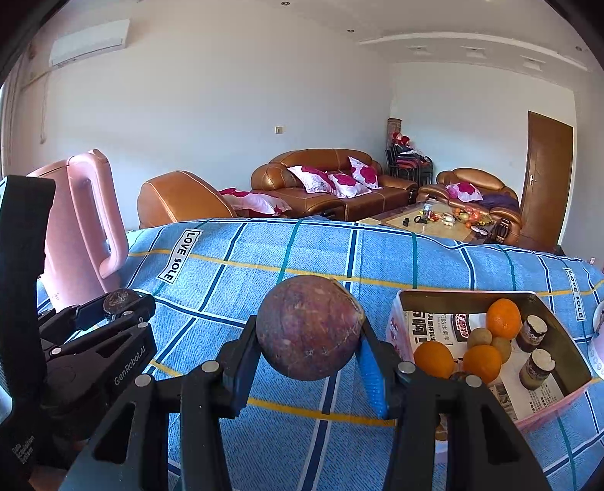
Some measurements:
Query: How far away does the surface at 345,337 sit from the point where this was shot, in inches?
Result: 3.6 inches
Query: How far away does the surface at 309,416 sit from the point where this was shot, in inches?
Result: 5.4 inches
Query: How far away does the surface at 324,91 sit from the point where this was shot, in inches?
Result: 107.0 inches
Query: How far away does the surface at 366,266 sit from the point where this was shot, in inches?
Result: 10.6 inches
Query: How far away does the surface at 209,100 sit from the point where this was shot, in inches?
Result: 73.4 inches
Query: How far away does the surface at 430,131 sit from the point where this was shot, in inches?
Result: 132.6 inches
